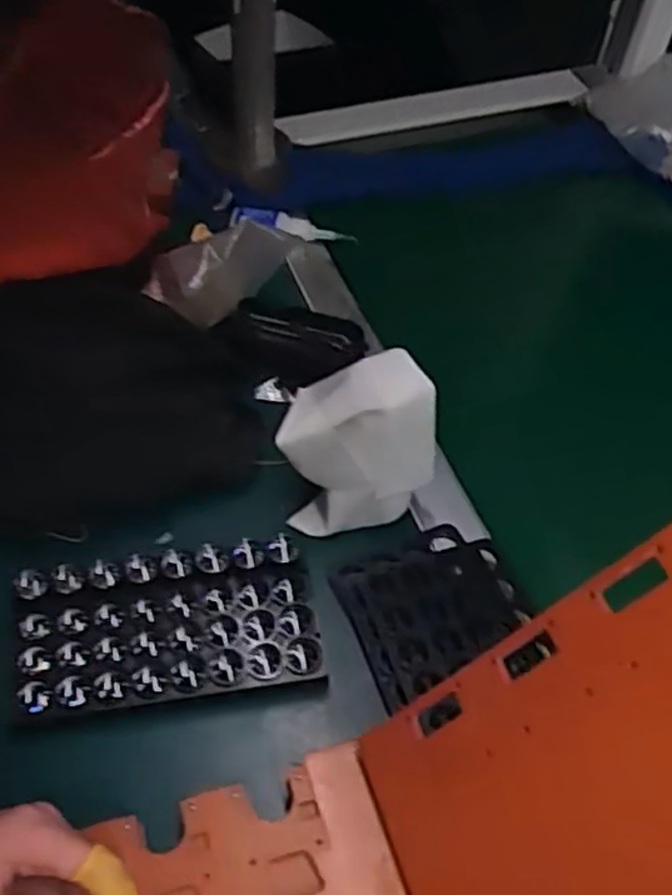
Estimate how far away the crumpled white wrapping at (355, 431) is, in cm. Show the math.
Endpoints: (359, 360), (358, 530)
True size: about 11.6 cm
Apparent size = sqrt((359 - 358)^2 + (530 - 360)^2) = 170 px
Focal length: about 820 px
Distance = focal length * true size / apparent size = 820 * 11.6 / 170 = 56.0 cm
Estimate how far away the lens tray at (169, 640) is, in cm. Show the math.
Endpoints: (13, 658), (315, 611)
True size: about 19.5 cm
Apparent size = sqrt((315 - 13)^2 + (658 - 611)^2) = 306 px
Distance = focal length * true size / apparent size = 820 * 19.5 / 306 = 52.3 cm
